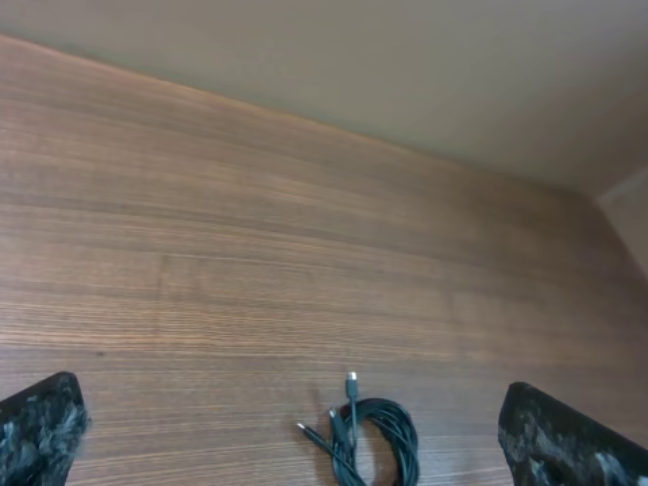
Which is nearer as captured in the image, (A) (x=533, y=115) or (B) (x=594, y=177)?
(A) (x=533, y=115)

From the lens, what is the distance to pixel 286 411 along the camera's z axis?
1.311 feet

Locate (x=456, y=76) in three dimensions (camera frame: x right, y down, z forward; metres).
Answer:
(0.198, -0.250, 0.667)

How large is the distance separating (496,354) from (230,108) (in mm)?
482

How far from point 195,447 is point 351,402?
0.155m

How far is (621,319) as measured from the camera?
30.47 inches

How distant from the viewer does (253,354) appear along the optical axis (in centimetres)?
41.4

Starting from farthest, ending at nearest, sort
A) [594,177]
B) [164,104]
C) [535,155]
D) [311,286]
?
1. [594,177]
2. [535,155]
3. [164,104]
4. [311,286]

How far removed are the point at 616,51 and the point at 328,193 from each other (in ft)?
1.618

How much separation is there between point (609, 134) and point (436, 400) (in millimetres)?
653

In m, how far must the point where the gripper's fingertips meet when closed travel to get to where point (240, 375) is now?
0.322

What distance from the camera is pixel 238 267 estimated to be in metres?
0.460

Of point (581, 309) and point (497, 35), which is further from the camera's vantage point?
point (581, 309)

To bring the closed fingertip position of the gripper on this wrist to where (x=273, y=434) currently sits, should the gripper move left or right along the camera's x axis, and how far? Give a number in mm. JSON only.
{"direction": "left", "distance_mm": 38}

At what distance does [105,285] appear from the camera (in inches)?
15.05

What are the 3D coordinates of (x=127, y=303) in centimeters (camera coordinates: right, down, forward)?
(-17.7, 5.4, 38.3)

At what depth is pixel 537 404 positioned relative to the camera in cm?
8.5

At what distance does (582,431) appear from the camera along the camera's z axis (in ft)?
0.239

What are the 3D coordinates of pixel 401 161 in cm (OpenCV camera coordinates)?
(12.6, -13.4, 72.8)

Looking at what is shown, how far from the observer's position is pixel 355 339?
482 millimetres

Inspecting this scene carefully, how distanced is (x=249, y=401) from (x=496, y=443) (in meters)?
0.290

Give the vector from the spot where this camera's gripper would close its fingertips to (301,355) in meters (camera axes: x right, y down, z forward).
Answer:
(-0.016, 0.079, 0.344)

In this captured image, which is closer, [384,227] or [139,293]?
[139,293]

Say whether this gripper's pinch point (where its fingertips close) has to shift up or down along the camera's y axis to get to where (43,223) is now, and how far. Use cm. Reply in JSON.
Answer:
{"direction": "up", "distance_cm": 5.2}

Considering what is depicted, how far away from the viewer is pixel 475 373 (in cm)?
54.0

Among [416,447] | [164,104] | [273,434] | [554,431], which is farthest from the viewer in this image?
[164,104]

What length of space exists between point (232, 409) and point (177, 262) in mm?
152
